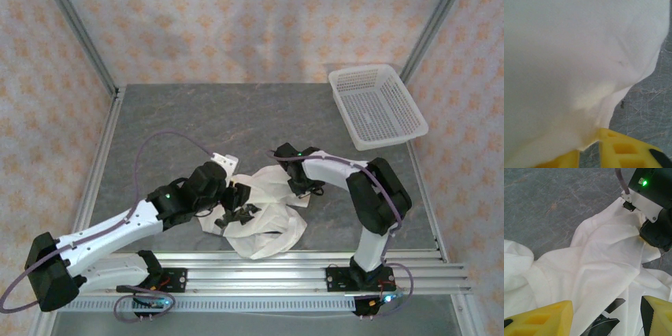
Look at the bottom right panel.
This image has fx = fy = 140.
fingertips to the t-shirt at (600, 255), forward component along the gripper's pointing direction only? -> approximately 128 mm
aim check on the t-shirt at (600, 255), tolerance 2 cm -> no
